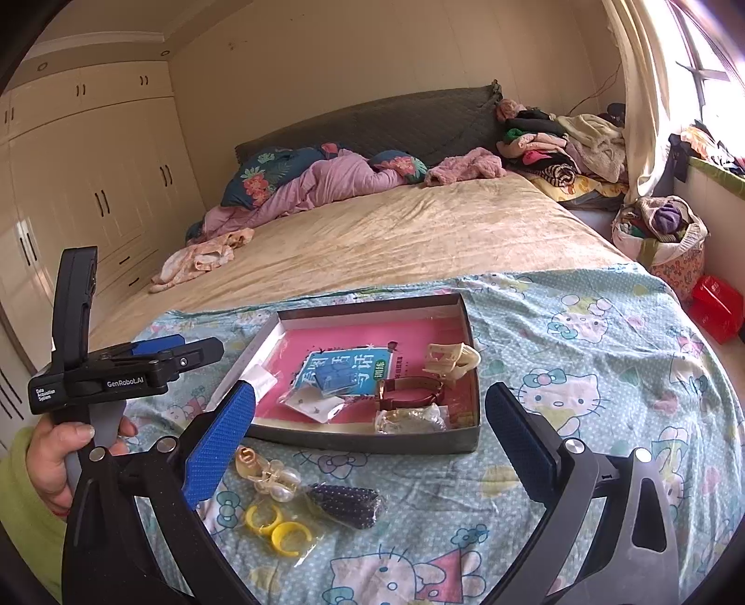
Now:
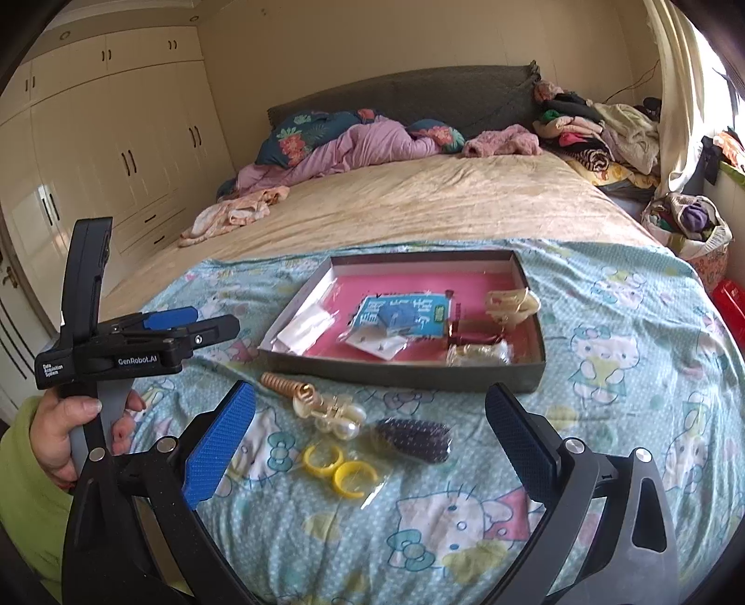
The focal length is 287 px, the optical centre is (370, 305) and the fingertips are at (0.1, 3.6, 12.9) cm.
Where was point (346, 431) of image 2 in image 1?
[281, 494]
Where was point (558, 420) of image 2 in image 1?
[499, 482]
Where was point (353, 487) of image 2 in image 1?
[289, 546]
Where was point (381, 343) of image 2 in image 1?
[317, 405]
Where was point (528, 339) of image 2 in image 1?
[466, 397]
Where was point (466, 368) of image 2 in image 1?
[394, 435]
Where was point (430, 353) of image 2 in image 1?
[365, 414]
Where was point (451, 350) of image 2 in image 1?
[380, 415]
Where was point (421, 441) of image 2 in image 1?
[349, 507]
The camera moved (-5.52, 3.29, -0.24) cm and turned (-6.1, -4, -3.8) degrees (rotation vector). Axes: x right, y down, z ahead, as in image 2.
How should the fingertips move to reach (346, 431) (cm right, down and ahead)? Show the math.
In image 1: (281, 494)
Lens distortion: too large to triangulate
Depth ≈ 23.1 cm
Right of the camera ≈ -2.0 cm
Down from the camera ≈ 10.9 cm
Offset = (right, down, depth) − fingertips = (-2.0, 10.9, 23.1) − (0.1, 3.6, 12.9) = (-2.1, 7.3, 10.2) cm
Between the fingers? no
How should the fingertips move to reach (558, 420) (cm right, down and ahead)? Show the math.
In image 1: (499, 482)
Lens distortion: too large to triangulate
Depth ≈ 19.7 cm
Right of the camera ≈ 16.7 cm
Down from the camera ≈ 10.2 cm
Offset = (right, down, depth) − fingertips = (16.7, 10.2, 19.7) − (0.1, 3.6, 12.9) = (16.6, 6.6, 6.8) cm
Between the fingers? no
